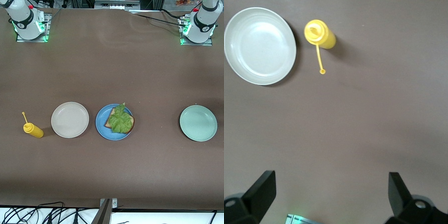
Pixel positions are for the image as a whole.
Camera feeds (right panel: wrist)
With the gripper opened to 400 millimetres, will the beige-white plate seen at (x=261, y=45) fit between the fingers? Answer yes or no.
Yes.

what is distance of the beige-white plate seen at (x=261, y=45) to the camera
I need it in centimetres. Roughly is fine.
Around 52 centimetres.

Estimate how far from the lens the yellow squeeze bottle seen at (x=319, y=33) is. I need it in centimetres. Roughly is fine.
Around 37 centimetres.

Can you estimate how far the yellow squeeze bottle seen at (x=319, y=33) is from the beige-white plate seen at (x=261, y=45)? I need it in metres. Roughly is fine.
Around 0.24 metres.

